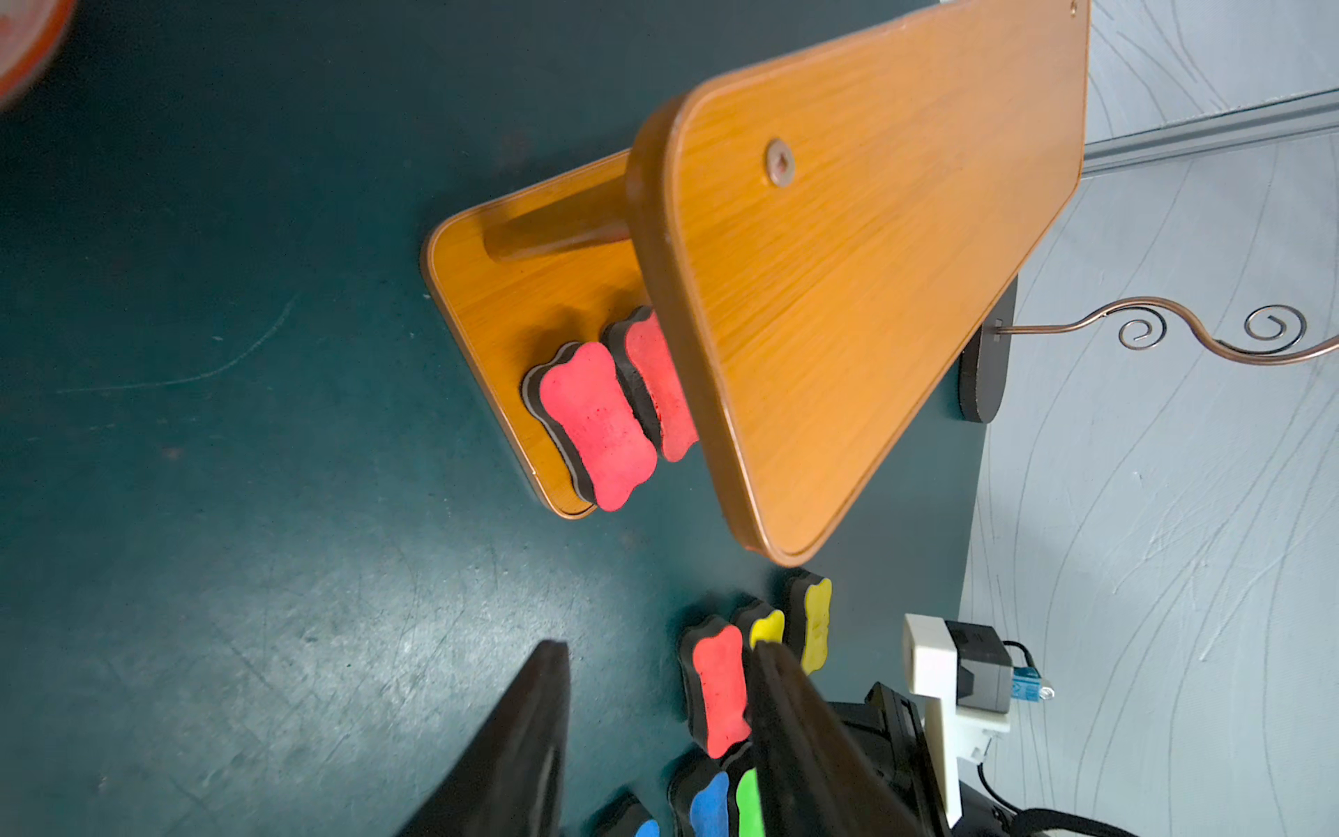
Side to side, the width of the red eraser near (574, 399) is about 3.6 cm.
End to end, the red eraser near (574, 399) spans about 6.6 cm.
